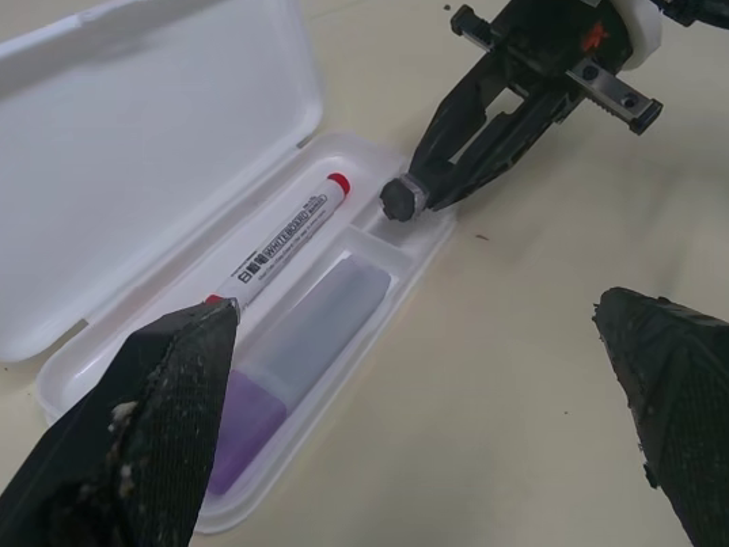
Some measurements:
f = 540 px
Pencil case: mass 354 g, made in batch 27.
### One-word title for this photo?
Stationery

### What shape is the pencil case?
Long rectangle with rounded corners

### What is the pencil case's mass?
The pencil case's mass is 354 g.

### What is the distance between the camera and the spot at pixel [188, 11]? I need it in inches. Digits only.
8.6

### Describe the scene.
An open white plastic pencil case lies on a pale tabletop, holding a whiteboard marker with red ends and a purple and translucent grey object. A black robotic gripper reaches in from the top right, holding a small dark grey object over the case. Two dark, textured fingers show at the left and right edges of the view.

